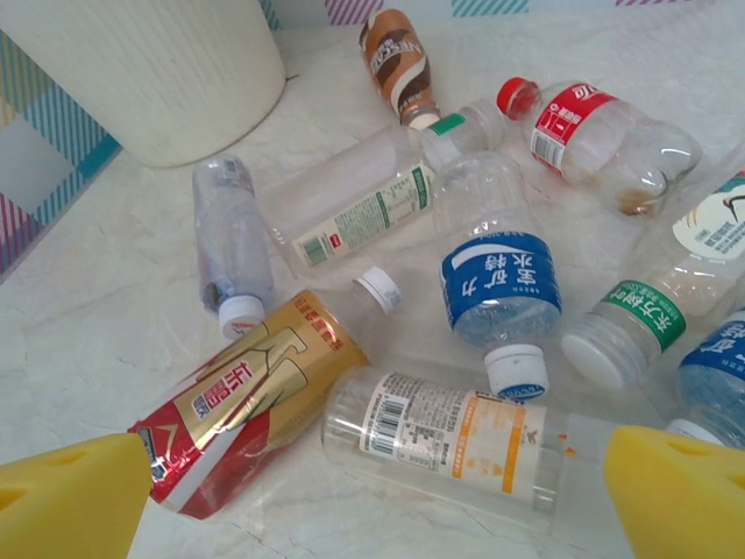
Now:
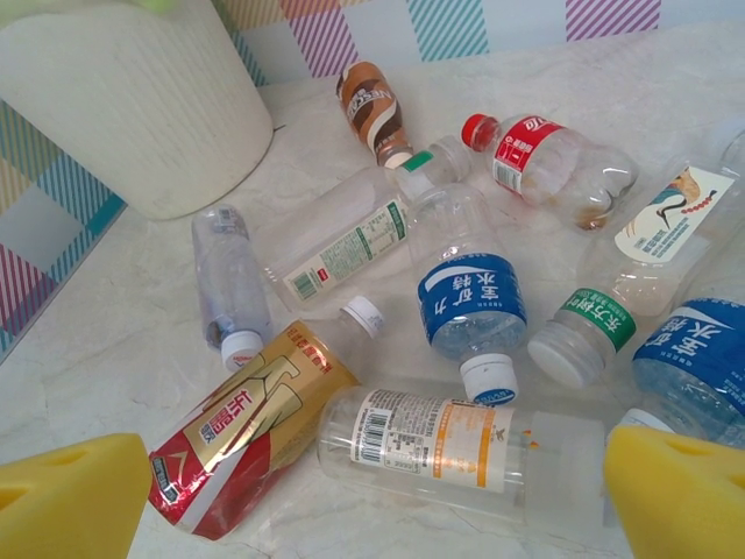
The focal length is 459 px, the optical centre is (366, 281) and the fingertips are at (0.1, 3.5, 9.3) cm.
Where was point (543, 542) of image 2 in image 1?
[561, 552]
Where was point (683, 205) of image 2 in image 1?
out of view
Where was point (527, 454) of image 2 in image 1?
[562, 462]
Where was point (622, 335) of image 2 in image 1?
[670, 336]
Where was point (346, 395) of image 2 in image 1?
[355, 375]
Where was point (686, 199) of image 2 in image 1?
out of view
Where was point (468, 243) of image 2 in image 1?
[502, 220]
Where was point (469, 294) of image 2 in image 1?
[504, 276]
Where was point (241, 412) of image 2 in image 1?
[239, 387]
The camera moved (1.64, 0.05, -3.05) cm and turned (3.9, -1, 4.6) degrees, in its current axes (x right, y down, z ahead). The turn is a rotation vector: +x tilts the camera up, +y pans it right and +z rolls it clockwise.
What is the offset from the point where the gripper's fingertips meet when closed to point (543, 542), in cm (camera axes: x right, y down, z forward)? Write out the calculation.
In image 1: (561, 552)
Lens distortion: small
Without the rotation = (561, 552) rotated by (-3.9, 1, -4.6) degrees = (603, 580)
Disparity in x = 603 − 543 = 60 px
Pixels from centre = 603 − 366 = 237 px
Depth = (focal length × move right − pixels from centre × move ahead) ÷ disparity = (459 × 1.64 − 237 × (-3.05)) ÷ 60 = (752.76 − (-722.85)) ÷ 60 = 1475.61 ÷ 60 = 24.6 cm
Right of the camera ≈ 9.6 cm
Down from the camera ≈ 14.1 cm
From the fingertips = (right, down, depth) − fingertips = (9.6, 14.1, 24.6) − (0.1, 3.5, 9.3) = (9.5, 10.6, 15.3) cm
Between the fingers? no
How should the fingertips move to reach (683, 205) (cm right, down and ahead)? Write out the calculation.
In image 1: out of view, so can't triangulate
Depth by eye ≈ 26.3 cm
Right of the camera ≈ 18.4 cm
Down from the camera ≈ -4.4 cm
From the fingertips = (right, down, depth) − fingertips = (18.4, -4.4, 26.3) − (0.1, 3.5, 9.3) = (18.3, -7.9, 17.0) cm
Between the fingers? no
